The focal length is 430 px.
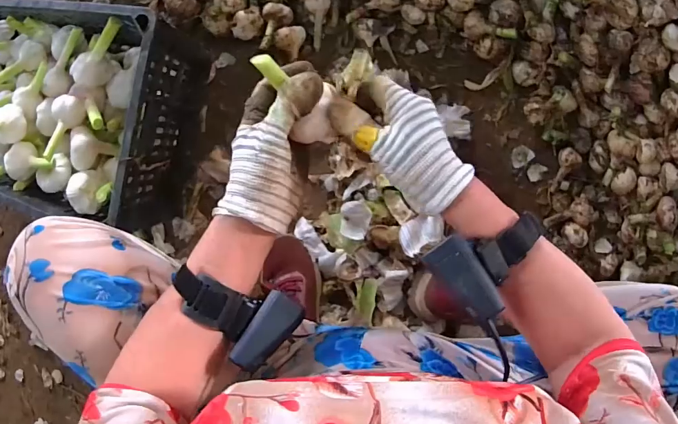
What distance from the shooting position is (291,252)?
0.627 m

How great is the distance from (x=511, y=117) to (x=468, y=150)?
94 millimetres

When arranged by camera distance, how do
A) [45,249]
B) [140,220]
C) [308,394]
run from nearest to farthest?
[308,394] < [45,249] < [140,220]

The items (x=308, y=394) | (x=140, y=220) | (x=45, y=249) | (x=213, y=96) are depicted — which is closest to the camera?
(x=308, y=394)

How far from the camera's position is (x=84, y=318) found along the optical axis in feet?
0.996

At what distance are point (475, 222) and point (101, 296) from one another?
309 mm

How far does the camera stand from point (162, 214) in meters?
0.641

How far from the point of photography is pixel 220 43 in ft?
2.170

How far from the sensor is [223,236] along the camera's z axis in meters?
0.322

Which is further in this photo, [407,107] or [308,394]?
[407,107]

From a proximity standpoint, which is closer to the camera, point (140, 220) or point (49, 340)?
point (49, 340)

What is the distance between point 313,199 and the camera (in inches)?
26.29

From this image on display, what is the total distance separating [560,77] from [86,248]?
69.2 centimetres

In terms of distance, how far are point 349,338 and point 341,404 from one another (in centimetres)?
13.3

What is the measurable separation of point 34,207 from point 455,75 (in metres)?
0.657

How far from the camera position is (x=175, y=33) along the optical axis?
489mm

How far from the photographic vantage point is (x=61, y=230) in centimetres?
31.6

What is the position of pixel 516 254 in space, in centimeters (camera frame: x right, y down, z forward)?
(13.7, 3.4, 30.5)

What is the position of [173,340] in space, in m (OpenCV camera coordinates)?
(-0.123, 0.100, 0.296)

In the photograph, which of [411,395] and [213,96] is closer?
[411,395]

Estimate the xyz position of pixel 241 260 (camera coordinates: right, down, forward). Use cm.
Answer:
(-7.5, 3.9, 32.5)

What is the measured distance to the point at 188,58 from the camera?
0.554m

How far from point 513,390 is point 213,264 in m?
0.238
